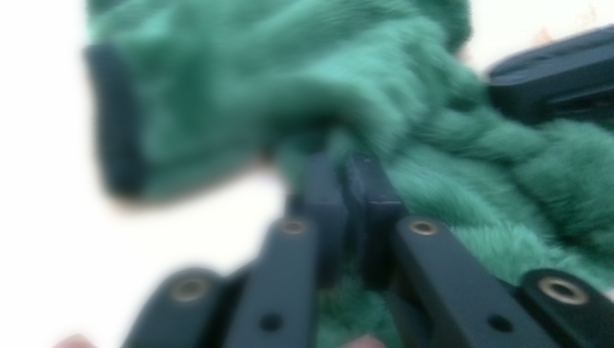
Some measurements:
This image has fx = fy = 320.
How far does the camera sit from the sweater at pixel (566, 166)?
102 mm
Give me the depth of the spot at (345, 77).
105 mm
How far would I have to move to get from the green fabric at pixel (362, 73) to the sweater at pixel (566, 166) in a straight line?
74 mm
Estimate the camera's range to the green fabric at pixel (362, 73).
108 mm
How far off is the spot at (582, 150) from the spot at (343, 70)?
82 mm
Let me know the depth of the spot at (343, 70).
108 mm
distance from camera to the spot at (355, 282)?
83 mm
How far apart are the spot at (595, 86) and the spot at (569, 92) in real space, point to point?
7 mm
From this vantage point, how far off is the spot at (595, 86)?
102 mm
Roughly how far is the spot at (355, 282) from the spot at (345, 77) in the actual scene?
64 mm
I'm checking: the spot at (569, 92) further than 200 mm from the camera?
no
